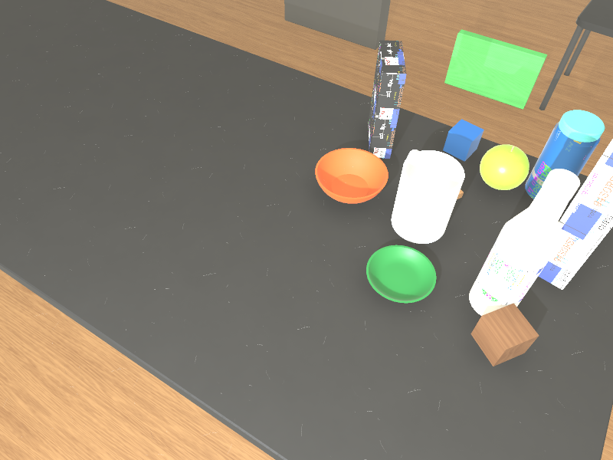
> Judging from the image, how far is pixel [390, 106] from the bowl near [351, 175]?
(A) 12.6 centimeters (B) 6.5 centimeters
A
> what's the real distance pixel [480, 294] to the cube near [463, 139]
(A) 29.8 centimeters (B) 16.6 centimeters
A
> Estimate the real-world distance between pixel [558, 268] and the jar near [566, 147].
(A) 17.3 centimeters (B) 9.0 centimeters
A
> Depth ordering question: the bowl near [351, 175] in front of the jar near [566, 147] relative to the camera?
(A) No (B) Yes
A
> Where along the depth axis is the cube near [463, 139], counting from the camera?
(A) 80.3 centimeters (B) 118.7 centimeters
A
> Tell me how far into the scene pixel [480, 294] sits, measured from the camera.
(A) 31.5 centimeters (B) 62.1 centimeters
B
> how far away is pixel [206, 120] from the camera in this shot
(A) 185.4 centimeters (B) 88.9 centimeters
B
